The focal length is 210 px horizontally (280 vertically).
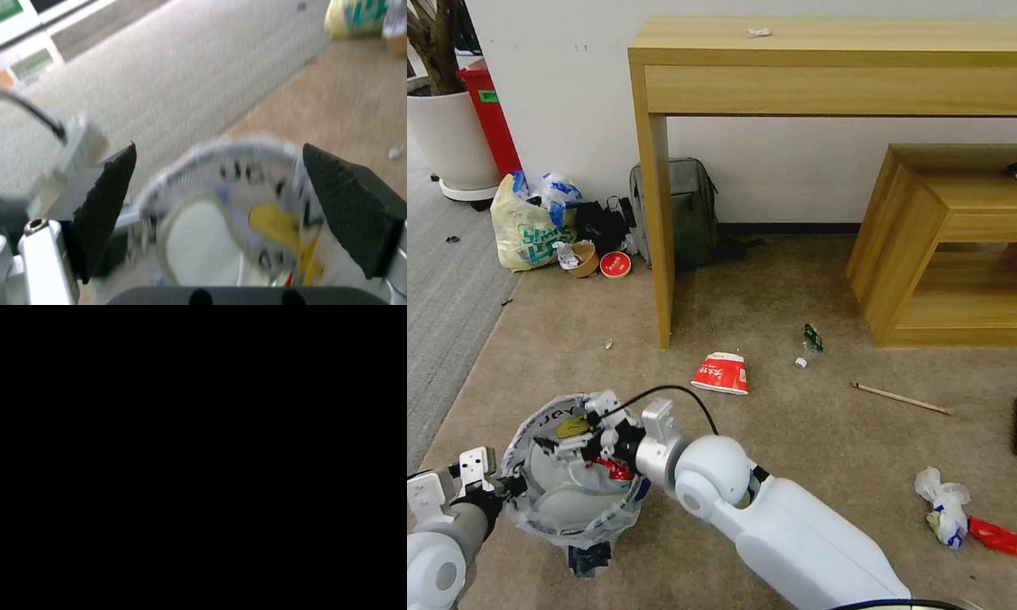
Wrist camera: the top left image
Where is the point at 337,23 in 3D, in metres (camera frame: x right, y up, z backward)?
(0.531, 0.388, -0.815)

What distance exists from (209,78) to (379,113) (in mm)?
658

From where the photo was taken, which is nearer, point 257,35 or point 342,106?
point 342,106

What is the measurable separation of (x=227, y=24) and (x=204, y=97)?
66.7cm

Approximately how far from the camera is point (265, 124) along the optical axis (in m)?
0.671

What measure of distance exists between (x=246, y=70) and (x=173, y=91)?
1.169 ft

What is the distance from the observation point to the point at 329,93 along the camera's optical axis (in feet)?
2.169

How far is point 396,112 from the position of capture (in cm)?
53.3

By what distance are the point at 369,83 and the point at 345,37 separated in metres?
0.275

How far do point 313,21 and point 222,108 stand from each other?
24.30 inches

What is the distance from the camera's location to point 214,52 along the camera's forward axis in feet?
3.793

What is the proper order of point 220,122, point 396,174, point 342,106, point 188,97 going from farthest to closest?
point 188,97 → point 220,122 → point 342,106 → point 396,174

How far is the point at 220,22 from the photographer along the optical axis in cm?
141.4

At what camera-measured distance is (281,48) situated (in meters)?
0.942

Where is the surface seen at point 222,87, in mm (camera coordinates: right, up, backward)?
(81, 215, -908)

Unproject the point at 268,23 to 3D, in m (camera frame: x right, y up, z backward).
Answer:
(0.364, 0.547, -1.163)

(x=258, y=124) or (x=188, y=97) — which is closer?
(x=258, y=124)

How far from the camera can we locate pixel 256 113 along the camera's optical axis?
720 millimetres

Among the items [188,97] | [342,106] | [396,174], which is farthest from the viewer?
[188,97]

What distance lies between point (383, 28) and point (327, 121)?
0.411 m

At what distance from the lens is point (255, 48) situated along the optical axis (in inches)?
40.72

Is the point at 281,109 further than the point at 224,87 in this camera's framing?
No

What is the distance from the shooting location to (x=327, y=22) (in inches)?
33.73
